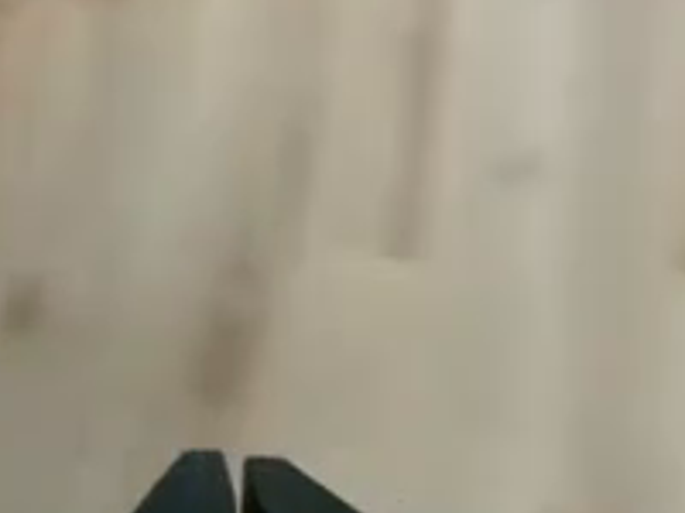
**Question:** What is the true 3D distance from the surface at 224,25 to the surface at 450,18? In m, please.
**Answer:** approximately 0.085 metres

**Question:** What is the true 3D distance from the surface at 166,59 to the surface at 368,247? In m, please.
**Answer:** approximately 0.104 metres

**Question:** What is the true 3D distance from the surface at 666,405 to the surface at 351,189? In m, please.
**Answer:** approximately 0.123 metres

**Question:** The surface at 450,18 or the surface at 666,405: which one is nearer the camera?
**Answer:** the surface at 666,405

